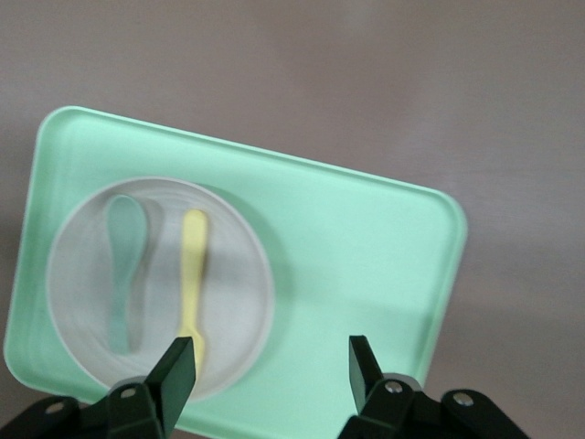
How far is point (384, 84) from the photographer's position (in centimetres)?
29.8

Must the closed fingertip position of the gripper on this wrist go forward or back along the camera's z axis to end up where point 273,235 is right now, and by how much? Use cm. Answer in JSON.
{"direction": "forward", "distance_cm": 14.9}

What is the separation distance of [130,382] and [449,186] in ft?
0.91

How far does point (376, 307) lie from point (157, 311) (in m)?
0.20

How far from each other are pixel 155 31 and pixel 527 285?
0.39 metres

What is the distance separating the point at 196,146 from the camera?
0.31 m

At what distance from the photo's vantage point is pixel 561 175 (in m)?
0.29

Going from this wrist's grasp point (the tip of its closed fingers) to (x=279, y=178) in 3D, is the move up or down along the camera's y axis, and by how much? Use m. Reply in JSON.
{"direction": "up", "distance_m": 0.096}

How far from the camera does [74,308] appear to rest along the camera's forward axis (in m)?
0.32

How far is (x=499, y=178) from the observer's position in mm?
298

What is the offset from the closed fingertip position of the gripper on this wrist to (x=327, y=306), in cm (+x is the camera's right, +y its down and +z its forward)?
(4.0, 1.7, 15.1)

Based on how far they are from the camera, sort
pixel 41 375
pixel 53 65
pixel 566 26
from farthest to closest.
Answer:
1. pixel 41 375
2. pixel 53 65
3. pixel 566 26

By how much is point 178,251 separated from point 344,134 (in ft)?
0.58

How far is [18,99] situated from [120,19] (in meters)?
0.12

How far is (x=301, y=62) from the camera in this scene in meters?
0.30

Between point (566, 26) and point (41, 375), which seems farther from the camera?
point (41, 375)

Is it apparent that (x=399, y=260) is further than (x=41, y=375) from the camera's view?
No

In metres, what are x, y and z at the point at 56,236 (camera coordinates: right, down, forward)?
(-0.202, 0.013, 0.298)

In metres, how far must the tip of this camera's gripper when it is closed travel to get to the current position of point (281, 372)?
0.18

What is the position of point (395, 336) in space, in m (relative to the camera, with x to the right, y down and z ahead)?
(0.089, 0.102, 0.312)

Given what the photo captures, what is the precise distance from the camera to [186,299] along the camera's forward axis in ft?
1.04

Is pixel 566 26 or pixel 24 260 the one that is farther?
pixel 24 260

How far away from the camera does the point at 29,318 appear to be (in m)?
0.34

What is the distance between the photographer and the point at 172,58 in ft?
1.02

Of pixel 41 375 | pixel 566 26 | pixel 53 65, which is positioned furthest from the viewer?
pixel 41 375

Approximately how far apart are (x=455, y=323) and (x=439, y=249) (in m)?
0.07

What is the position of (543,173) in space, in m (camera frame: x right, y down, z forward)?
(0.210, -0.040, 0.295)
